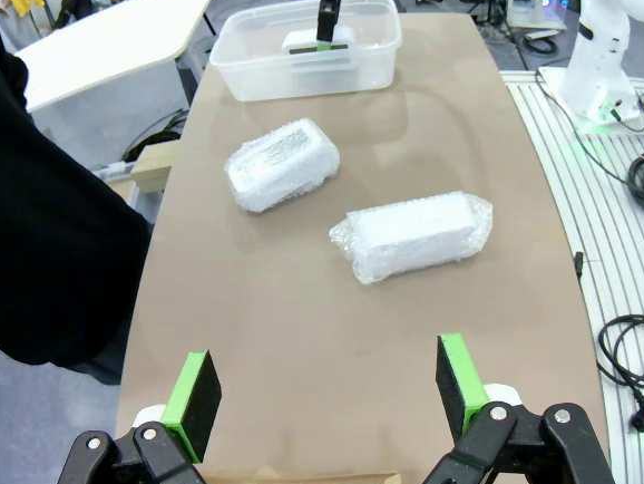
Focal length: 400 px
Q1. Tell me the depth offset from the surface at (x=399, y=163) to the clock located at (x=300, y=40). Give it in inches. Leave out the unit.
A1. 3.6

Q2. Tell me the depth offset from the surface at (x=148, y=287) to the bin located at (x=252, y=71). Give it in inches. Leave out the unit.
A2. 3.6

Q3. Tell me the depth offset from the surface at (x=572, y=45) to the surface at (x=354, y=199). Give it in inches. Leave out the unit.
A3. -60.5

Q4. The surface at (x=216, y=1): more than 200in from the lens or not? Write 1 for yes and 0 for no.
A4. 0

